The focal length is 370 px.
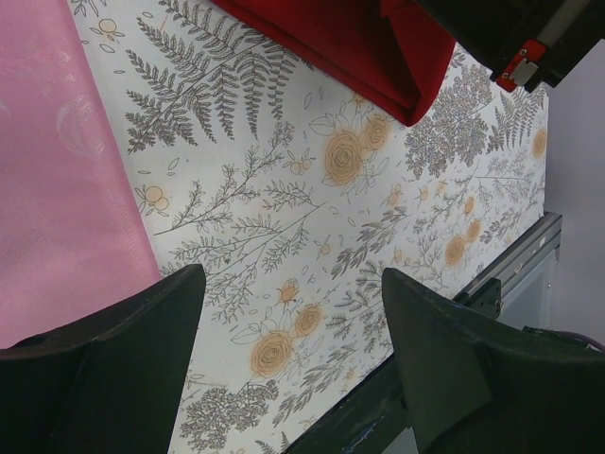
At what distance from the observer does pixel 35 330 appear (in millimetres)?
196

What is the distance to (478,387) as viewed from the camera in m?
0.072

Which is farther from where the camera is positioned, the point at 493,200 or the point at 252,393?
the point at 493,200

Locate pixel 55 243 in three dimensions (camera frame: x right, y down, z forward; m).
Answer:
(-0.126, 0.007, 0.193)

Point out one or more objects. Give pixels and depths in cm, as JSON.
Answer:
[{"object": "floral tablecloth", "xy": [284, 189], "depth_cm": 27.7}, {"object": "larger pink cloth", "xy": [56, 170], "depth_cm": 18.5}]

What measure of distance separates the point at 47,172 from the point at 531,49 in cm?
22.1

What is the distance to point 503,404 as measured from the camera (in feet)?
0.208

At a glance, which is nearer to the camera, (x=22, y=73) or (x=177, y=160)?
(x=22, y=73)

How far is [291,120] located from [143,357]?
0.210 meters

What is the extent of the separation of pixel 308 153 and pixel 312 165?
1.0cm

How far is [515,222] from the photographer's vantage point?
52.0 centimetres

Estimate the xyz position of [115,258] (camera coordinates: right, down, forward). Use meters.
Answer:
(-0.103, 0.016, 0.211)

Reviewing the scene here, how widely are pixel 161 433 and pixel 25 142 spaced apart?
15.2 centimetres

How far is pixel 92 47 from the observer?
0.188 meters

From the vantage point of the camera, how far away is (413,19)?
24.8cm

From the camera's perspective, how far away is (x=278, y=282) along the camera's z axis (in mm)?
295

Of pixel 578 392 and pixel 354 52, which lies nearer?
pixel 578 392

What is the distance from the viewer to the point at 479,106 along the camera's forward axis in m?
0.403
